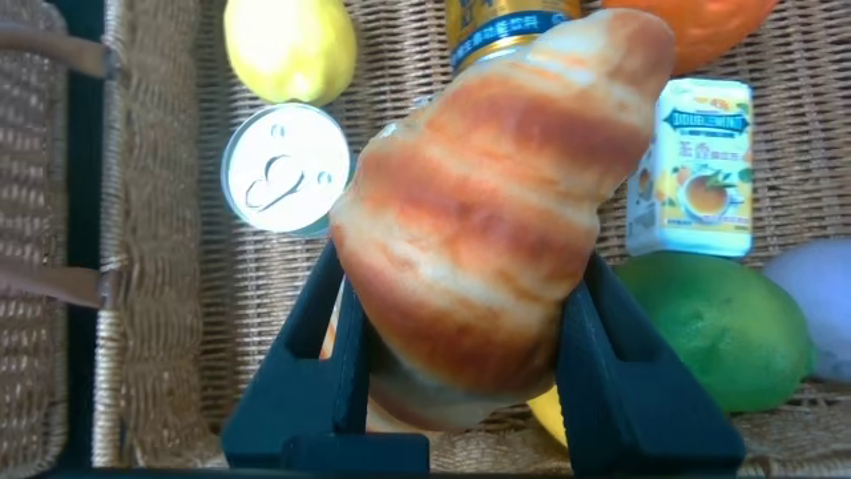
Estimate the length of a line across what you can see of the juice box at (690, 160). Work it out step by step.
Real size ≈ 8.0 cm
Edges: (688, 252), (693, 79)
Apparent size = sqrt((693 - 688)^2 + (252 - 79)^2) = 173 px
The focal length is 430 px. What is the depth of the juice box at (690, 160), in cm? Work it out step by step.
Distance = focal length * real size / apparent size = 430 * 8.0 / 173 = 19.9 cm
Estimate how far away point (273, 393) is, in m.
0.073
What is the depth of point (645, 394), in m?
0.073
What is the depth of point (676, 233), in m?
0.188
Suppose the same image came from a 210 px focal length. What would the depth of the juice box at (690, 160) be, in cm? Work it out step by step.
Distance = focal length * real size / apparent size = 210 * 8.0 / 173 = 9.7 cm
